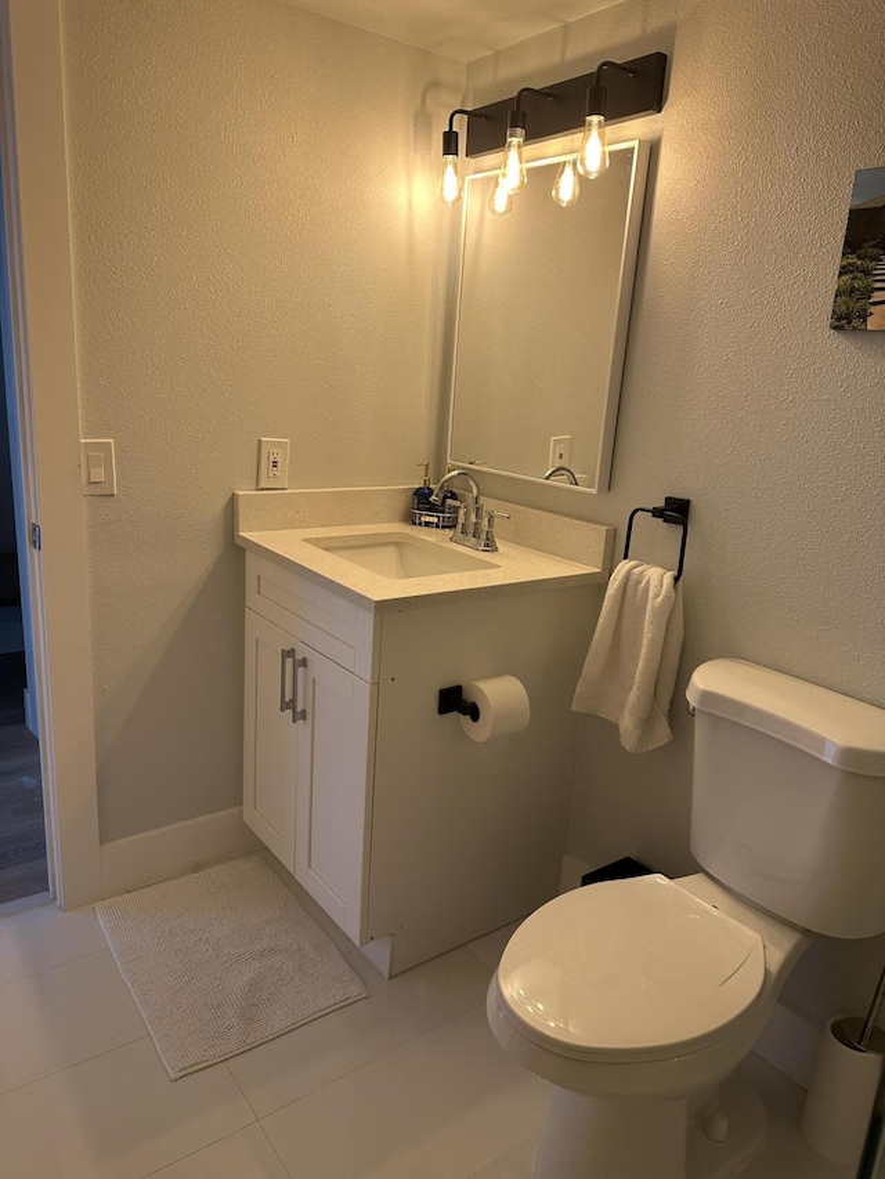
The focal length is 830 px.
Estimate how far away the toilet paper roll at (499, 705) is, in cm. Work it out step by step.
Endpoints: (460, 720), (530, 719)
Physical size ≈ 15.0 cm
Apparent size = √((530 - 460)² + (720 - 719)²) = 70 px
Distance = focal length × physical size / apparent size = 830 × 15.0 / 70 = 177.9 cm
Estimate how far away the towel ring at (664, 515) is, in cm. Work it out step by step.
Endpoints: (685, 498), (676, 582)
Physical size ≈ 18.5 cm
Apparent size = √((685 - 676)² + (582 - 498)²) = 84 px
Distance = focal length × physical size / apparent size = 830 × 18.5 / 84 = 182.8 cm
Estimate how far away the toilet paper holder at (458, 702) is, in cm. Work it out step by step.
Endpoints: (437, 706), (479, 706)
Physical size ≈ 9.1 cm
Apparent size = 479 - 437 = 42 px
Distance = focal length × physical size / apparent size = 830 × 9.1 / 42 = 179.8 cm
